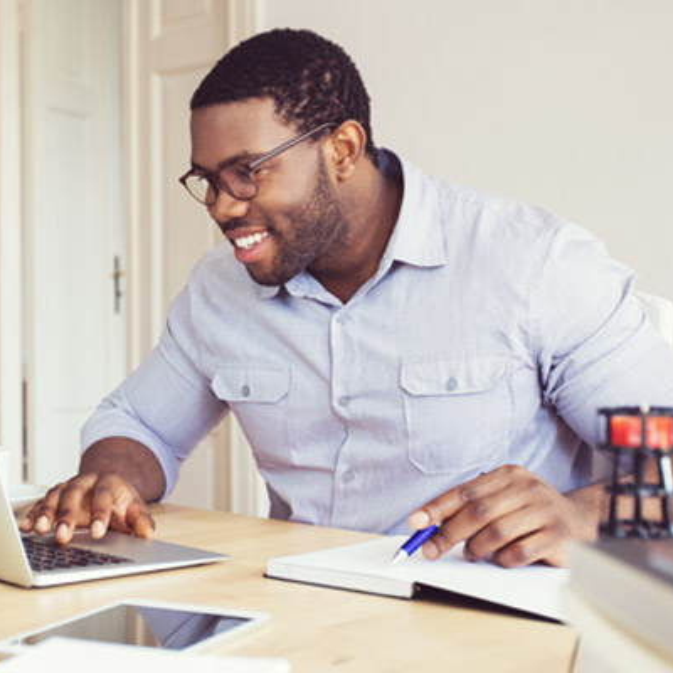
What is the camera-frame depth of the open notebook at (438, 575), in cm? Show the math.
Opposite edges: (267, 563), (564, 607)
Actual size parallel to the image plane ≈ 26.9 cm
Size in the image = √((564 - 267)² + (607 - 563)²) = 300 px
Focal length ≈ 1040 px
Distance = focal length × actual size / size in the image = 1040 × 26.9 / 300 = 93.3 cm
